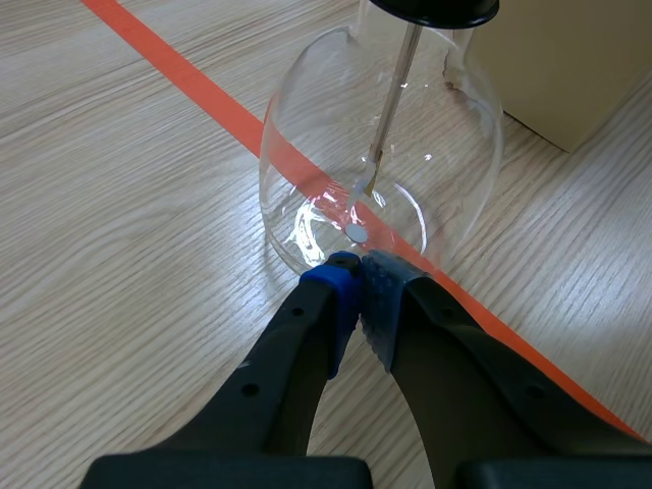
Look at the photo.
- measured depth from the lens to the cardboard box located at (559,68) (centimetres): 22.6
